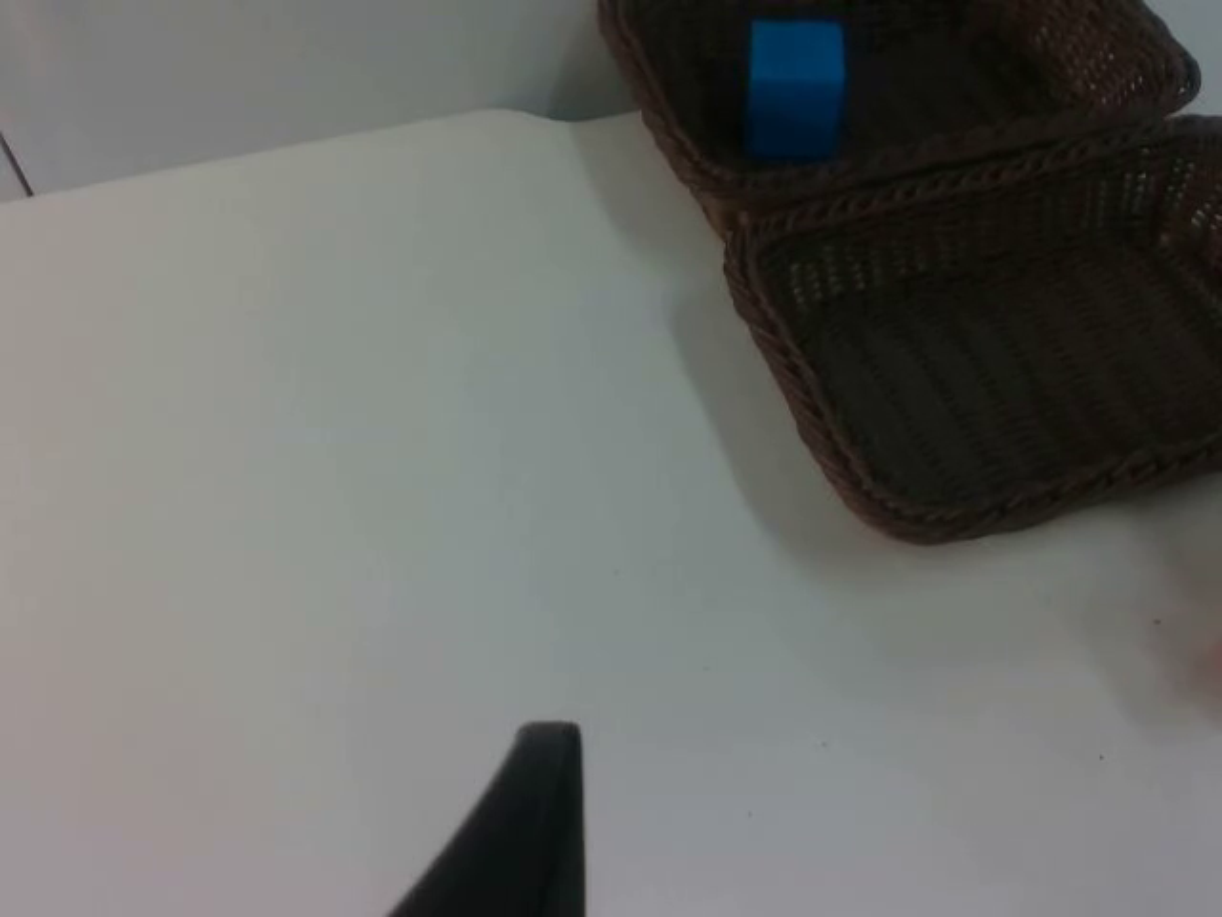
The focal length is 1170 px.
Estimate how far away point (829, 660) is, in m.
0.499
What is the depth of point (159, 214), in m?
0.653
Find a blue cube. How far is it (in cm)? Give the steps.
Location: (795, 85)
Opposite edges: (748, 87), (843, 91)
Size in the image = sqrt((843 - 748)^2 + (91 - 87)^2) = 95 px
Real size: about 4.9 cm
Depth = focal length * real size / size in the image = 1170 * 4.9 / 95 = 60.3 cm
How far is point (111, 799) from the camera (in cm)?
46.4
